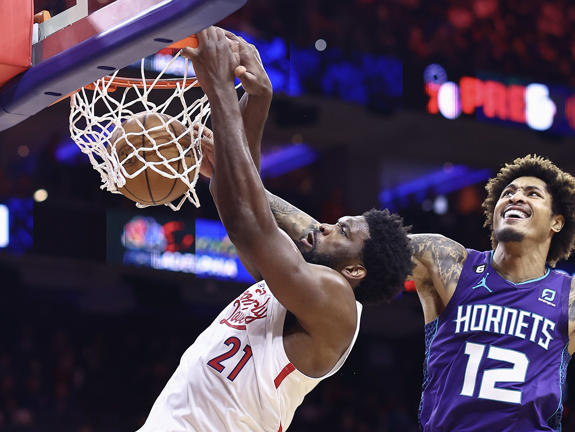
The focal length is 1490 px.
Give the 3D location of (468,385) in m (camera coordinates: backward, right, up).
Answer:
(-6.99, 0.85, -0.79)

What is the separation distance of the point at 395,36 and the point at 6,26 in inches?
730

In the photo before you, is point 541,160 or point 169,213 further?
point 169,213

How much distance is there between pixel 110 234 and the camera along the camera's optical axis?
19.1m

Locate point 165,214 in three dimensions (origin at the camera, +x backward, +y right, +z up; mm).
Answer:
(-19716, -1614, 16)

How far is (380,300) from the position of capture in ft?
17.8

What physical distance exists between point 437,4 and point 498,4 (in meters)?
1.22

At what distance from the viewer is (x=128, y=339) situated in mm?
19903

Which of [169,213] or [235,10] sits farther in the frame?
[169,213]

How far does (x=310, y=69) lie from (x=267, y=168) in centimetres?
511

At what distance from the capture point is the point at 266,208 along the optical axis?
4.56 metres

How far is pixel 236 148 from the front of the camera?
449cm

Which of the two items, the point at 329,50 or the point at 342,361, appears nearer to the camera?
the point at 342,361

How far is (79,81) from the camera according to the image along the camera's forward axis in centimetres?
456

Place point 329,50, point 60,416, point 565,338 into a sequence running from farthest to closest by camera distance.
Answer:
point 329,50 → point 60,416 → point 565,338

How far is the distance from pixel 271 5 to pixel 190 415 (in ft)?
55.6

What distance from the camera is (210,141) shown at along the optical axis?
562 cm

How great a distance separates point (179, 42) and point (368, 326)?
18.9m

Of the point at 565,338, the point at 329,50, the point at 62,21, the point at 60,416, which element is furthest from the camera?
the point at 329,50

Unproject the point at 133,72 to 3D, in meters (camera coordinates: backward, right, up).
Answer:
(-6.89, -0.71, 0.66)

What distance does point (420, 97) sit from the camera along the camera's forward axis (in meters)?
22.4

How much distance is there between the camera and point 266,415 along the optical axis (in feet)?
15.8

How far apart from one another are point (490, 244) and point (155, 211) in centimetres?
677
